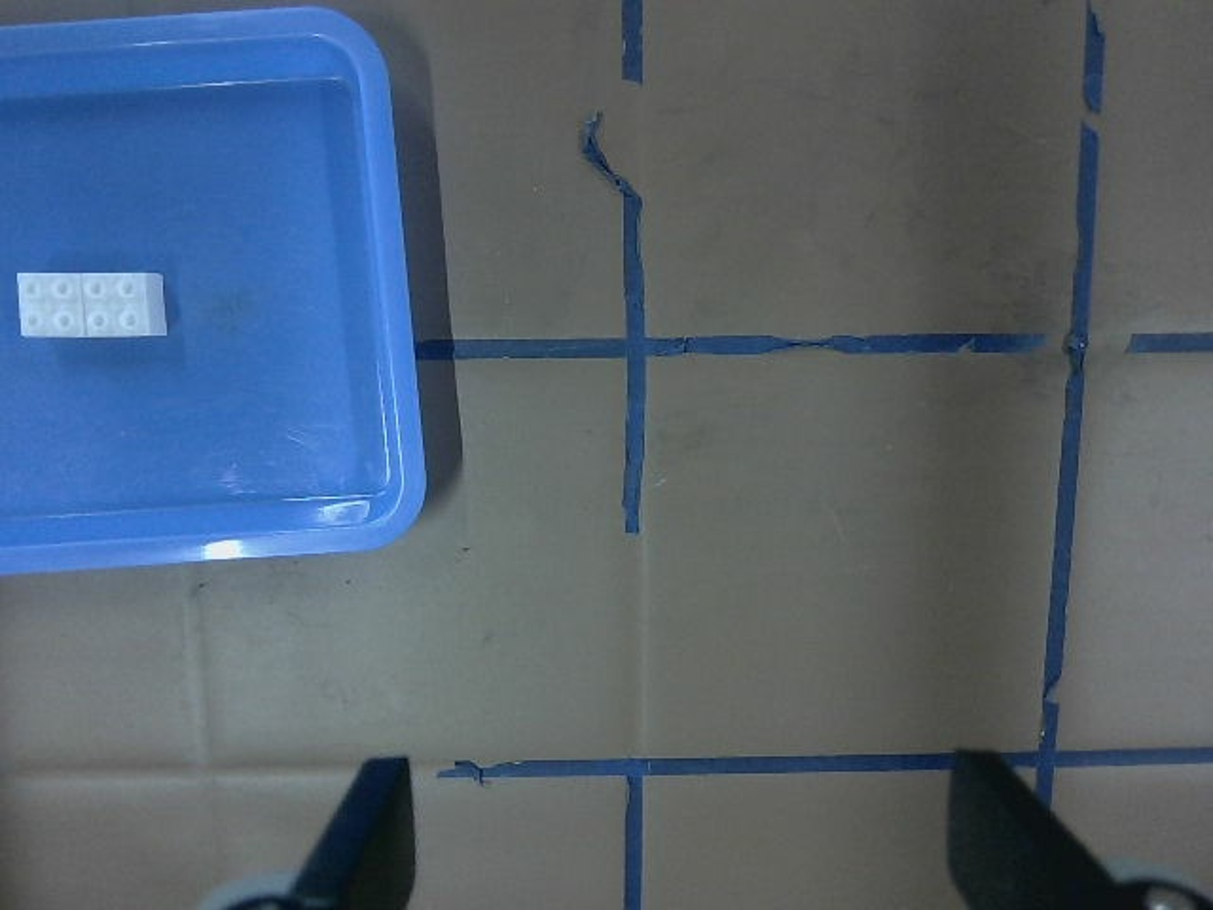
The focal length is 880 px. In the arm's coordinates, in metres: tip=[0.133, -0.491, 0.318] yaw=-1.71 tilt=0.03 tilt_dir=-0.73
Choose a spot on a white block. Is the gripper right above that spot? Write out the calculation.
White block: at (48, 294)
Spot straight below the gripper: (625, 509)
Error right in the image ≈ -0.288 m
Error up in the image ≈ 0.119 m
Image right, in the arm's axes = (cos(yaw), sin(yaw)) = (cos(-1.71), sin(-1.71)) = (-0.139, -0.990)
Image up, in the arm's axes = (-sin(yaw), cos(yaw)) = (0.990, -0.139)
Move = error right · image right + error up · image up = -0.288 · (-0.139, -0.990) + 0.119 · (0.990, -0.139) = (0.158, 0.269) m
Target = tip + move = (0.133, -0.491) + (0.158, 0.269) = (0.291, -0.222) m
Length of the move = √(0.158² + 0.269²) = 0.312 m
Lined up (within 0.02 m)? 0.312 ≥ 0.02, so no
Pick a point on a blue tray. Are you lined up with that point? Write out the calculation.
Blue tray: at (213, 150)
Spot straight below the gripper: (625, 509)
Error right in the image ≈ -0.208 m
Error up in the image ≈ 0.191 m
Image right, in the arm's axes = (cos(yaw), sin(yaw)) = (cos(-1.71), sin(-1.71)) = (-0.139, -0.990)
Image up, in the arm's axes = (-sin(yaw), cos(yaw)) = (0.990, -0.139)
Move = error right · image right + error up · image up = -0.208 · (-0.139, -0.990) + 0.191 · (0.990, -0.139) = (0.218, 0.179) m
Target = tip + move = (0.133, -0.491) + (0.218, 0.179) = (0.351, -0.312) m
Length of the move = √(0.218² + 0.179²) = 0.282 m
Lined up (within 0.02 m)? 0.282 ≥ 0.02, so no
